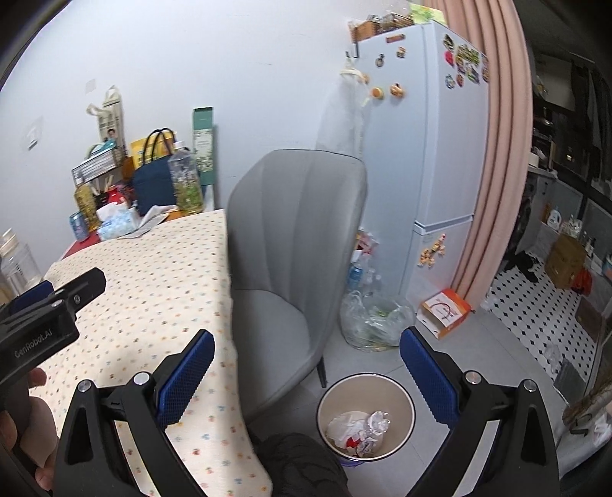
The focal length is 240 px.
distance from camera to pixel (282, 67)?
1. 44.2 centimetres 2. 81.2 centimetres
2. 81.2 centimetres
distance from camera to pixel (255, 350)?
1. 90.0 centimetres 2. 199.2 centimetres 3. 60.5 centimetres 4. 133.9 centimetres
3. 60.5 centimetres
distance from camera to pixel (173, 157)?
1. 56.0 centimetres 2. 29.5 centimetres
1. 56.0 centimetres
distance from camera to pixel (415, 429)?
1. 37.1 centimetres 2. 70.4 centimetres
2. 70.4 centimetres
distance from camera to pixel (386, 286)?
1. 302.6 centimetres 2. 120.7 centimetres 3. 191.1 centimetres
2. 120.7 centimetres
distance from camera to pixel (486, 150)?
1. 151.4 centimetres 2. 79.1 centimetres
2. 79.1 centimetres
